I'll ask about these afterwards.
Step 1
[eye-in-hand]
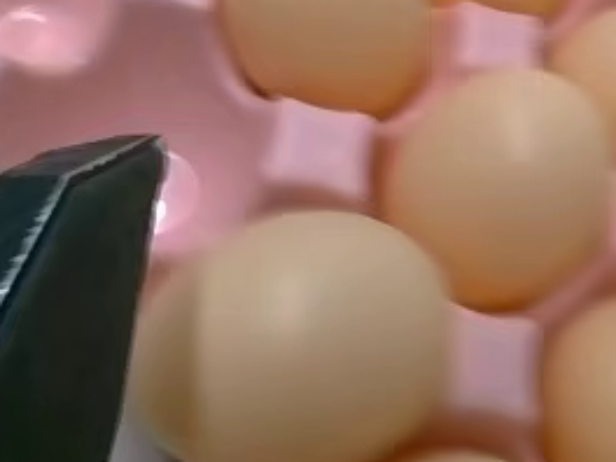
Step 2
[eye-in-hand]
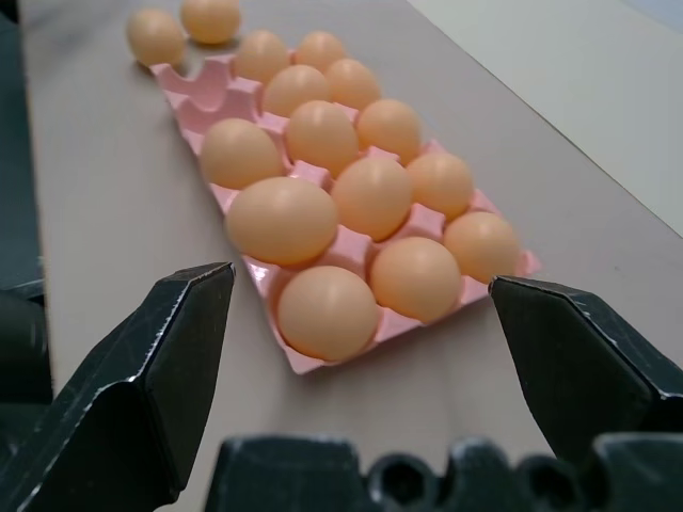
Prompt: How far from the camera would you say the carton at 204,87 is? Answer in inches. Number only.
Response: 11.4

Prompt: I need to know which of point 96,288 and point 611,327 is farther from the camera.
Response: point 96,288

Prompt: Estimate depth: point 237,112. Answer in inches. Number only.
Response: 10.4

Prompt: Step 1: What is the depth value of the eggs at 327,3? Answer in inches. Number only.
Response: 6.4

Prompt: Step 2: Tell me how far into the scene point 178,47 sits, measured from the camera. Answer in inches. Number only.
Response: 12.2

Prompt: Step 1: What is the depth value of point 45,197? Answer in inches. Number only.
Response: 3.0

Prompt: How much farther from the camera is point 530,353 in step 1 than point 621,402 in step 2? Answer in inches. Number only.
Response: 3.7

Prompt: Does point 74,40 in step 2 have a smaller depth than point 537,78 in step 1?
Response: no

